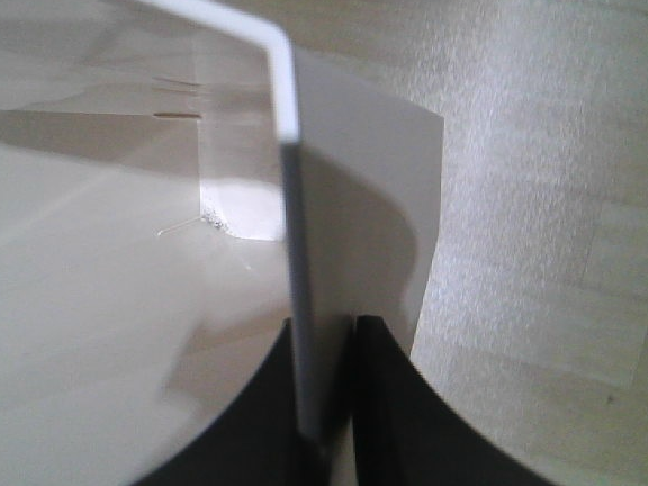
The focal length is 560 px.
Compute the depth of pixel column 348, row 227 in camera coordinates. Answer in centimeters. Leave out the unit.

10.5

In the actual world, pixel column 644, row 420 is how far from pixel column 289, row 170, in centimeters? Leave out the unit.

88.1

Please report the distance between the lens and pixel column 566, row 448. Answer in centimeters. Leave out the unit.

81.1

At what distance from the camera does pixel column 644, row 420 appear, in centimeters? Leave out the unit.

78.9

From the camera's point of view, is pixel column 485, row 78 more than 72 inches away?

No.

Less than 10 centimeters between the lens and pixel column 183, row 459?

Yes.

